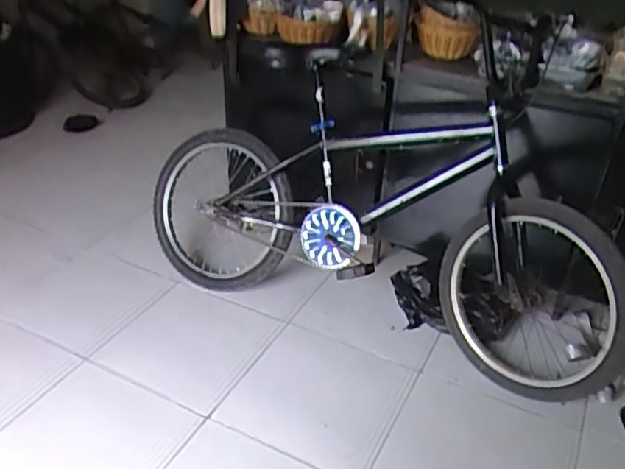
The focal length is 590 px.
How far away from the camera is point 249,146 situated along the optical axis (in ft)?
5.553

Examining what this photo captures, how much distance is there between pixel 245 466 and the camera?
1.280 m

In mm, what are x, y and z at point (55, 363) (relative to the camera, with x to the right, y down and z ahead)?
(-686, 344, 1537)

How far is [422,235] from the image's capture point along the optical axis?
185.8 cm

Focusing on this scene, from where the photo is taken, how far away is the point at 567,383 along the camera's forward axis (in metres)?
1.348

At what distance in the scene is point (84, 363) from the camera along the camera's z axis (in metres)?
1.506

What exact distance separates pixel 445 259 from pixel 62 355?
1052 mm

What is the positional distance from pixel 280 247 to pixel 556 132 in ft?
2.533

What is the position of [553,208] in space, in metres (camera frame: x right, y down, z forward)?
(0.551, -0.059, 1.362)

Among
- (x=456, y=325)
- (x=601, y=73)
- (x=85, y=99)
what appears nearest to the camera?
(x=601, y=73)

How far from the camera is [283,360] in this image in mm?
1643

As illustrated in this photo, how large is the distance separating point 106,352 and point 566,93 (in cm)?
149.5

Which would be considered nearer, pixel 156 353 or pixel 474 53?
pixel 474 53

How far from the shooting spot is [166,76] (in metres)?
2.792

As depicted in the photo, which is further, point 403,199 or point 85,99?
point 85,99

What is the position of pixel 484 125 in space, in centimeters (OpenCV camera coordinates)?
(40.9, -26.0, 141.8)

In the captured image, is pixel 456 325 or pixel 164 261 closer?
pixel 456 325

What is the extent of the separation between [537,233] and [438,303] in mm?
387

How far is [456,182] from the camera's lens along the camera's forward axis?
1487mm

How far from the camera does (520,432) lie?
1.406 meters

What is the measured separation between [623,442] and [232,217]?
45.00 inches

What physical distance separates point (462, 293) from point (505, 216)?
0.297 m

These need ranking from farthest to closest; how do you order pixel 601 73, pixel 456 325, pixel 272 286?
pixel 272 286 > pixel 456 325 > pixel 601 73
